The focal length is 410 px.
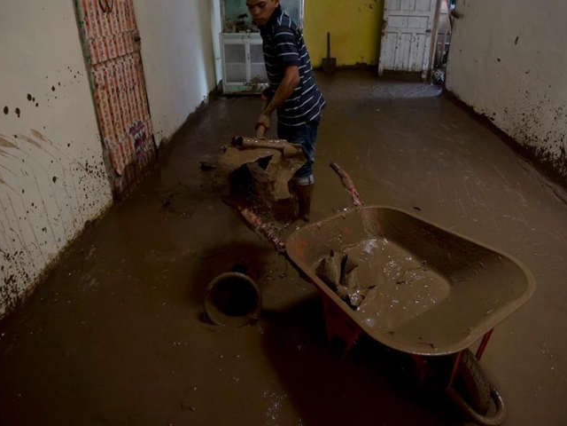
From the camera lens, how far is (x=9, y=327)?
207 cm

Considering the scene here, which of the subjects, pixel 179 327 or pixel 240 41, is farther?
pixel 240 41

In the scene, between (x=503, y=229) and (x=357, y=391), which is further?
(x=503, y=229)

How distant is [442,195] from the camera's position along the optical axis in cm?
329

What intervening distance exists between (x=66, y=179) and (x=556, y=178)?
376 centimetres

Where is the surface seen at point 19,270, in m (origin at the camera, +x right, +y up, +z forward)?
(-1.37, -0.30, 2.14)

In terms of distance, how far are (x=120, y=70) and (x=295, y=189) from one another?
164 cm

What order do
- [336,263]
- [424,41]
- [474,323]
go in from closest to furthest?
[474,323], [336,263], [424,41]

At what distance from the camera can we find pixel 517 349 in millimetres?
1919

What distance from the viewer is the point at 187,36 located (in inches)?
185

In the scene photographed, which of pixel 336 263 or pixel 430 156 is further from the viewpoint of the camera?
pixel 430 156

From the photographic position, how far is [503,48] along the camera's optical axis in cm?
435

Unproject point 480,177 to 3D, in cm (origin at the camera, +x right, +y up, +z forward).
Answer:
(174, 32, 357)

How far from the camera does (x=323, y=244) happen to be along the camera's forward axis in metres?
1.98

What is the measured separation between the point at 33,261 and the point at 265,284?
1.27 m

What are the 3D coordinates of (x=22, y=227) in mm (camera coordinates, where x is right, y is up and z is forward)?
(-1350, -76, 2128)

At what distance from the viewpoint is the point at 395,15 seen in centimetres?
671

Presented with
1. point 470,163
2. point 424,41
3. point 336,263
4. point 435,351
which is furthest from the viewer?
point 424,41

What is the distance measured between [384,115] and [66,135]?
3815 mm

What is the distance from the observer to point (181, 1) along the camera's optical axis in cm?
448

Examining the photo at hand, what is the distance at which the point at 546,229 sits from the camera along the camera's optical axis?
280cm

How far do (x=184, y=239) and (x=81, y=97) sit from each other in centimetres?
111

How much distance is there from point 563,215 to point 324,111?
10.2 ft
